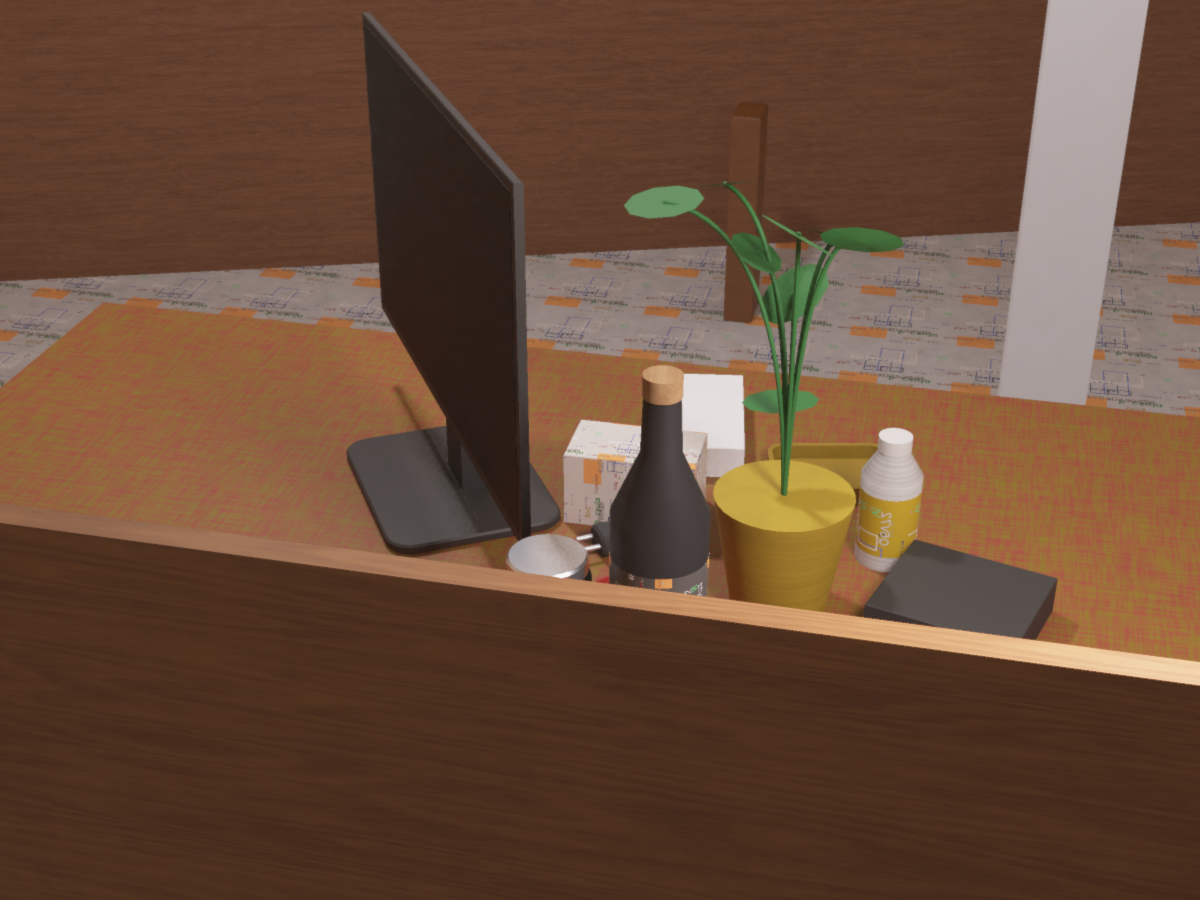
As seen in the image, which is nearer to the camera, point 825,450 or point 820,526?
point 820,526

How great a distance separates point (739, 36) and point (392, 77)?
2.813m

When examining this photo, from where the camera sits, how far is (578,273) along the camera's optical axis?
14.411 ft

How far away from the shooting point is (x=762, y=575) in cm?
144.1

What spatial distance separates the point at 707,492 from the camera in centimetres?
167.7

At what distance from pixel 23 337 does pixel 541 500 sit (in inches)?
108.62

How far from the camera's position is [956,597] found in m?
1.454

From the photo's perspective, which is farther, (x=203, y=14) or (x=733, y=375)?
(x=203, y=14)

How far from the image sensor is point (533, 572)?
130.3 centimetres

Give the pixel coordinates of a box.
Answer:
(963,593)

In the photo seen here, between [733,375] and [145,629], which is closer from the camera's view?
[145,629]

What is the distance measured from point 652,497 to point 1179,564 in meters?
0.589

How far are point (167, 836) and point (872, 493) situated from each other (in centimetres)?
71.4

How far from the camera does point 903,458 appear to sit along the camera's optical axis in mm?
1512

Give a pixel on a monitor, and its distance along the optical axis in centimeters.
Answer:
(448, 319), 155.3 centimeters

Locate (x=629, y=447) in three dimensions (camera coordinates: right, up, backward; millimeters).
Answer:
(28, 2, -1603)

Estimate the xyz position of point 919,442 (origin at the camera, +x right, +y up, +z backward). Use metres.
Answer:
(0.330, 0.008, -1.767)

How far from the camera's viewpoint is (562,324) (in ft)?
13.515

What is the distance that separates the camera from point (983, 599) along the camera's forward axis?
1.451 m
